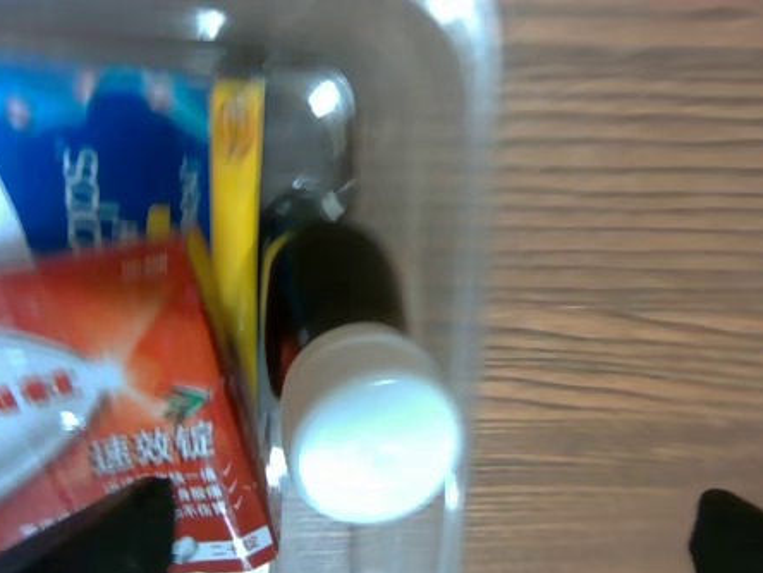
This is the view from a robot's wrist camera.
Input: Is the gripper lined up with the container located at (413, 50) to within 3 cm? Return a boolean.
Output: False
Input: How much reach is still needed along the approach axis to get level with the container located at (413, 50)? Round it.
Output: About 0.13 m
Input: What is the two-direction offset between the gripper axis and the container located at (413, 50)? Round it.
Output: Left: 0.01 m, up: 0.07 m
